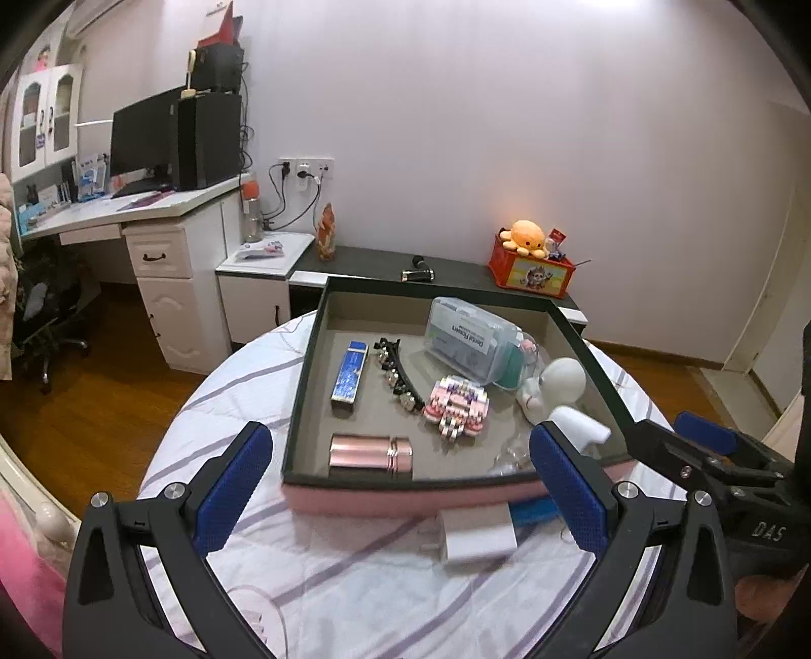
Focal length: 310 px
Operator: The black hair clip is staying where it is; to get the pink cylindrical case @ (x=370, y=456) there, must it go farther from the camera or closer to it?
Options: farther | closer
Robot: farther
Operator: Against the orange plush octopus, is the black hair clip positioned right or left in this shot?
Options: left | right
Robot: left
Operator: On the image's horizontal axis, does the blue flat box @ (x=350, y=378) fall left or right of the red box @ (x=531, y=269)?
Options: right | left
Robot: left
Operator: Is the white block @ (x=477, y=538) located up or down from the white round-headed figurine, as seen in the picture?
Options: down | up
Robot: down
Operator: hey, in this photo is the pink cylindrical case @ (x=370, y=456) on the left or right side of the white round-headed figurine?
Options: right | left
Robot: left
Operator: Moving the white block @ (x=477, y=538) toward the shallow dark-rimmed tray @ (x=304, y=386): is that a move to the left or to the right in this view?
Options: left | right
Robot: left
